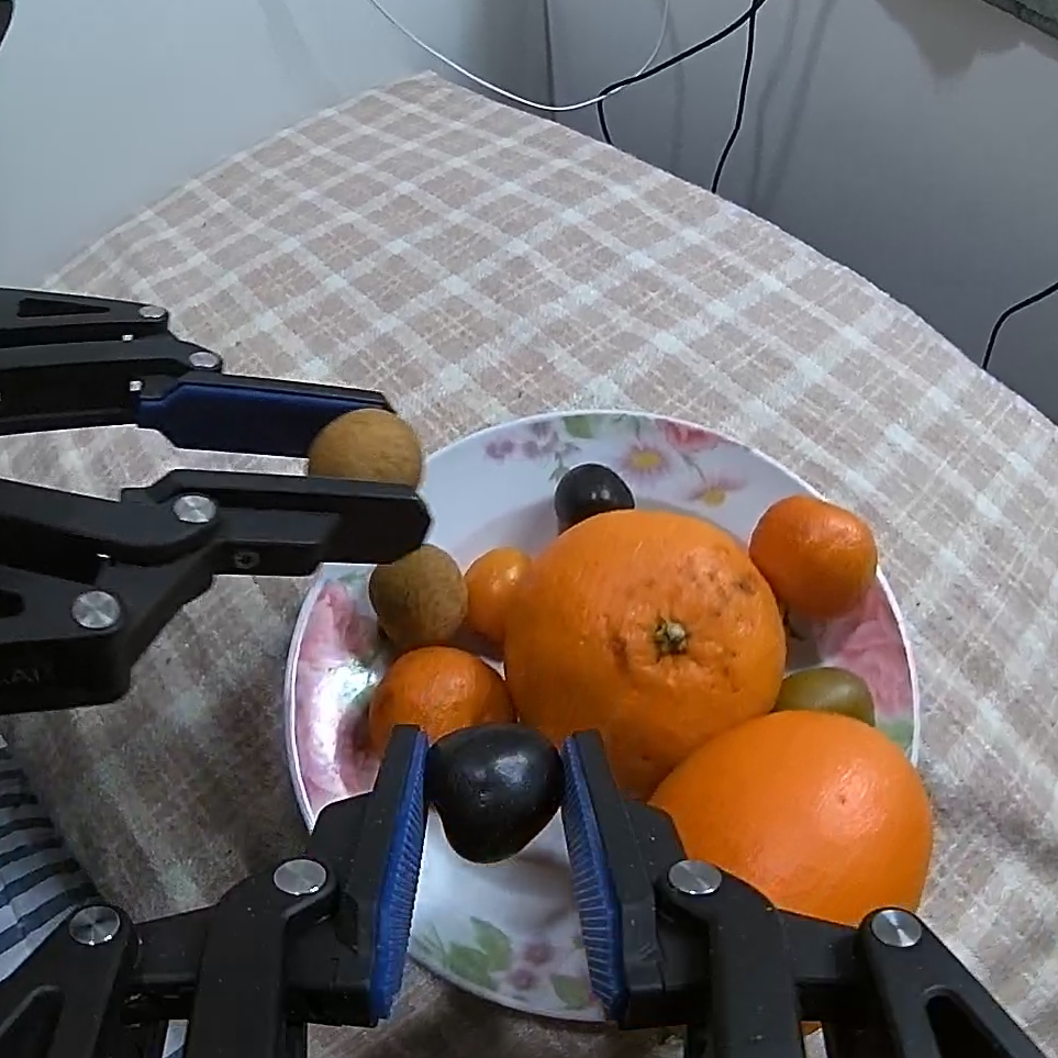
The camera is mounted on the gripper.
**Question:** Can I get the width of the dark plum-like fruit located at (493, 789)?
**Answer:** 2.3 cm

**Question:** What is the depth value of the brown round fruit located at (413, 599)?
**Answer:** 18.2 cm

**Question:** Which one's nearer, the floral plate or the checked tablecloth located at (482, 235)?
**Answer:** the floral plate

